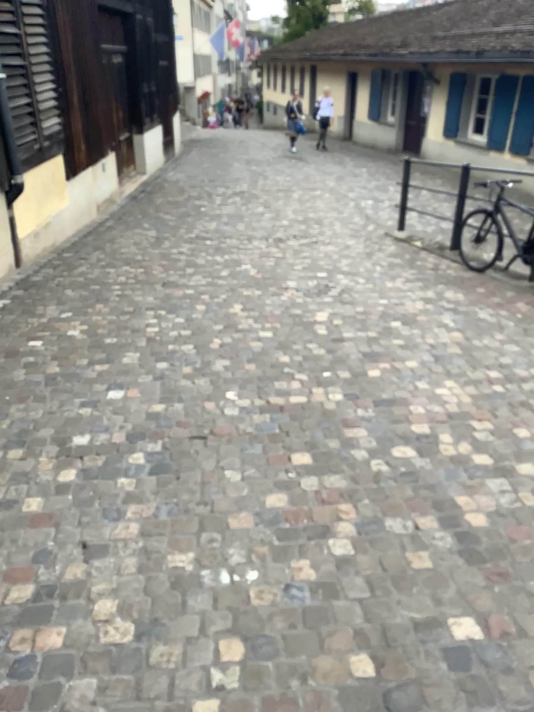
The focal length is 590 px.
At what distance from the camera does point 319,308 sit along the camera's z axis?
4.75m

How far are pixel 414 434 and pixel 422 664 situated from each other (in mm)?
1377

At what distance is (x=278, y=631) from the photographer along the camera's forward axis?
5.85 ft

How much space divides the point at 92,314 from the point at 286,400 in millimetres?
2072

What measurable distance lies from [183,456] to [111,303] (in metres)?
2.45

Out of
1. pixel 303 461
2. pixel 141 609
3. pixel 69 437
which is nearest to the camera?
pixel 141 609

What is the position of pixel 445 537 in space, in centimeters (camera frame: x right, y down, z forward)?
(67, 70, 218)

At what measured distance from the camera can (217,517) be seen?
2312 millimetres

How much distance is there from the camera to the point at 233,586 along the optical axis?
6.41 ft

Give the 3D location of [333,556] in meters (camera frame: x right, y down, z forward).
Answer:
(0.24, 0.74, 2.10)

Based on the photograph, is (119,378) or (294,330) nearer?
(119,378)

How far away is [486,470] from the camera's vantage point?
103 inches

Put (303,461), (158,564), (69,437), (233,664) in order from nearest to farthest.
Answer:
(233,664)
(158,564)
(303,461)
(69,437)

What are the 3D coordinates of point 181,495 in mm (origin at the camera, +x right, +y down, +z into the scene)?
(-356, 615, 2455)

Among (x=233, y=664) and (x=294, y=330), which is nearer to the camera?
(x=233, y=664)

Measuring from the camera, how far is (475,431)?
2943mm

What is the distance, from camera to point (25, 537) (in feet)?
7.22

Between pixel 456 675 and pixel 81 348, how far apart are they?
3.12 m

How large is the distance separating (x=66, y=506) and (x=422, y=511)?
1.43m

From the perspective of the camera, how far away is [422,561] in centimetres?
206

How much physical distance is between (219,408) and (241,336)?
111 cm

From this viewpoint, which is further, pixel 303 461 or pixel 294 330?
pixel 294 330

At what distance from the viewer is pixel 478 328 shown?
4398mm
